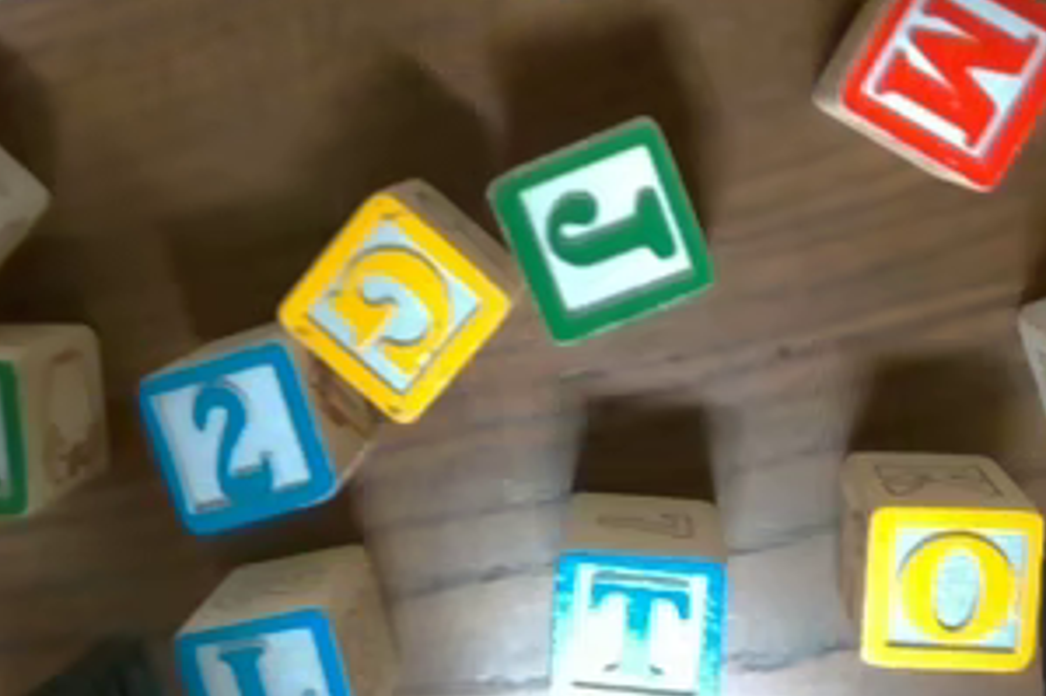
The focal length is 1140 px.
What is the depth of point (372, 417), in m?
0.226
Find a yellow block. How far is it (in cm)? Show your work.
Position in the image: (390, 309)
Endpoints: (327, 252), (464, 366)
Size in the image = √((464 - 327)² + (366 - 252)²) = 178 px
Actual size ≈ 3.0 cm
Depth = focal length × actual size / size in the image = 1140 × 3.0 / 178 = 19.2 cm
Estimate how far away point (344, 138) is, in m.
0.221
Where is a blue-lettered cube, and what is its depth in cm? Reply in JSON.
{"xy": [288, 662], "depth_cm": 20.7}
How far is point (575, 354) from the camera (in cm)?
22.5
